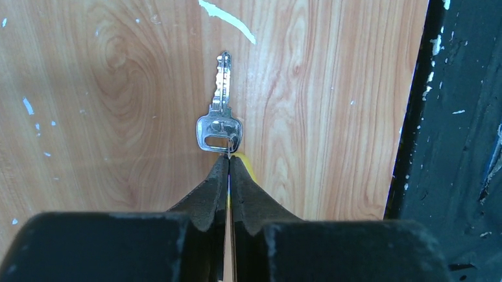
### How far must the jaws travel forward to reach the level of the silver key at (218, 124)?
Approx. 1.8 centimeters.

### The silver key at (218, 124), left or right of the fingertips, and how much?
0.6 centimeters to the left.

